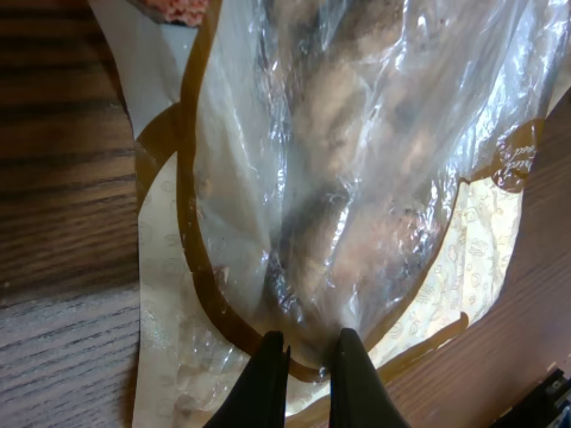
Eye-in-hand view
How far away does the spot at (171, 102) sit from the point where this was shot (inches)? Roughly 3.1 inches.
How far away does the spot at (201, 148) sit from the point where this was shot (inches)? Roughly 3.3 inches.
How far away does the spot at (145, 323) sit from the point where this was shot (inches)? Roughly 3.8 inches.
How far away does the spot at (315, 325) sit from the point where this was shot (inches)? Roughly 3.9 inches.
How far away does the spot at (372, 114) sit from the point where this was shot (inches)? Roughly 4.0 inches.
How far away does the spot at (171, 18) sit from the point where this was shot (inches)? Roughly 2.8 inches.
